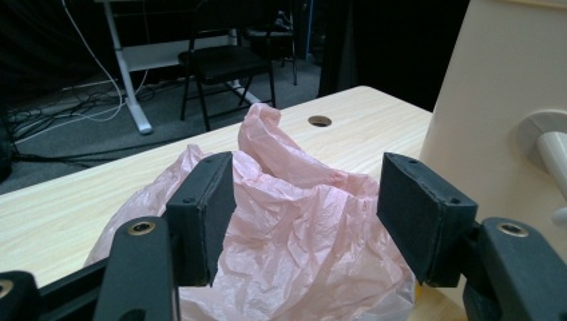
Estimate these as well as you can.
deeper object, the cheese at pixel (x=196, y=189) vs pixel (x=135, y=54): no cheese visible
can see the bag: yes
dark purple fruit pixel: not found
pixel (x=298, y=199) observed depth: 0.143 m
